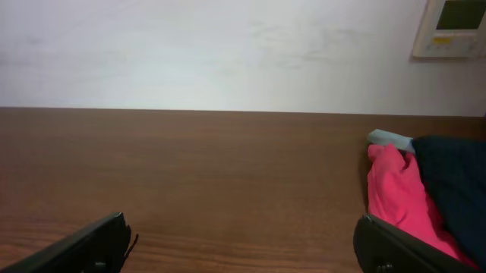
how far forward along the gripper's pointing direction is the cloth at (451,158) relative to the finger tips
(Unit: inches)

8.9 in

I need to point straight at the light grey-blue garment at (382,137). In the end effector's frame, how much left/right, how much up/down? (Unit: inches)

right 9.7 in and down 4.4 in

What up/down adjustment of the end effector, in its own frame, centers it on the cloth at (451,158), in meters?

down 0.097 m

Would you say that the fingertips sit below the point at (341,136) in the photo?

yes

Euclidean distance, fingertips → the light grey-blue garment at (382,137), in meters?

0.421 m

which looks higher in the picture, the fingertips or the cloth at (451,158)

the cloth at (451,158)

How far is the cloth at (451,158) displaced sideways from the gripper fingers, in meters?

right 0.290 m

